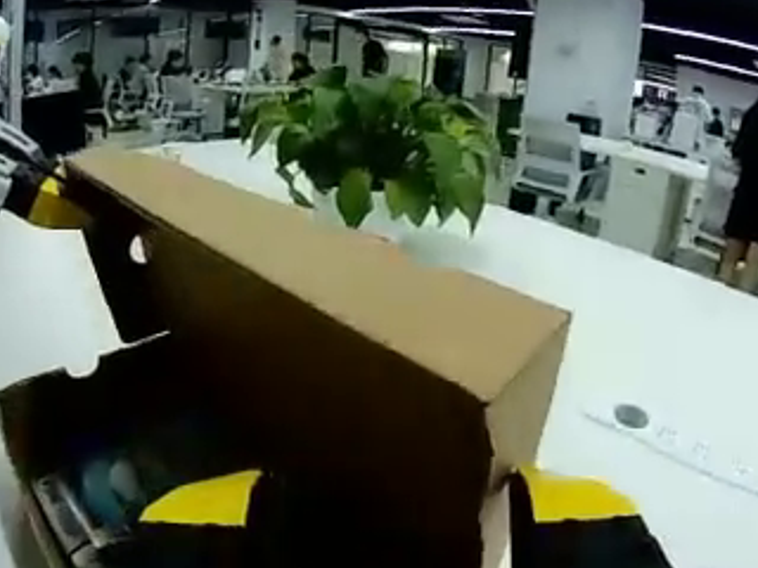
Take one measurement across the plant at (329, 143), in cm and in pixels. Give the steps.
True span: about 35.7 cm
Edge pixels: (241, 127), (486, 172)
Span in pixels = sqrt((486 - 241)^2 + (172 - 127)^2) = 249 px
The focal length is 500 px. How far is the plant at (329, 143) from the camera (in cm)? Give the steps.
Distance = focal length * true span / span in pixels = 500 * 35.7 / 249 = 71.7 cm
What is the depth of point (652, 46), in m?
5.209
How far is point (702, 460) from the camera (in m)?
0.384
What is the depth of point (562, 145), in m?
3.178
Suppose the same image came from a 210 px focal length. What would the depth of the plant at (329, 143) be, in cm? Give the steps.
Distance = focal length * true span / span in pixels = 210 * 35.7 / 249 = 30.1 cm
